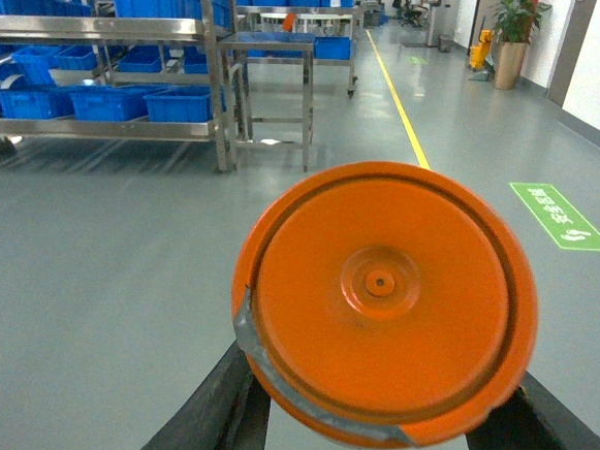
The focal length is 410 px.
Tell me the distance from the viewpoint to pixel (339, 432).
It's about 64 millimetres away.
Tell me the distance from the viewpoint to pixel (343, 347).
It's about 66 millimetres away.
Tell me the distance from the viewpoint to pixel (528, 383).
It's about 65 millimetres away.
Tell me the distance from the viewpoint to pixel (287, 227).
It's about 70 millimetres away.
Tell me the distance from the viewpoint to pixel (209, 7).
It's about 2152 millimetres away.
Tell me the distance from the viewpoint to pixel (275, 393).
It's about 61 millimetres away.
